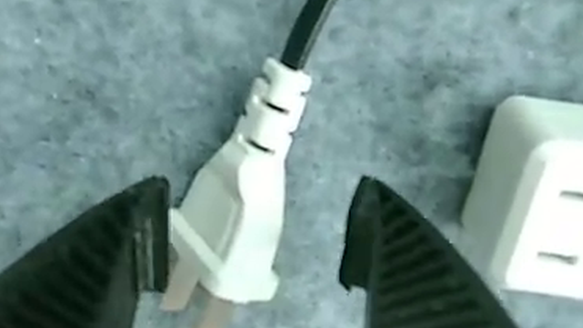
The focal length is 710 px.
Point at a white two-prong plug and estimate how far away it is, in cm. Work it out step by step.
Location: (238, 233)
Edge pixels: (183, 196), (283, 213)
Size in the image = √((283 - 183)² + (213 - 196)²) = 101 px
True size ≈ 1.9 cm
Depth = focal length · true size / size in the image = 710 · 1.9 / 101 = 13.4 cm
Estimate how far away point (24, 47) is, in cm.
12.6
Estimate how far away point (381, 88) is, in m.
0.128
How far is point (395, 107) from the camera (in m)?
0.129
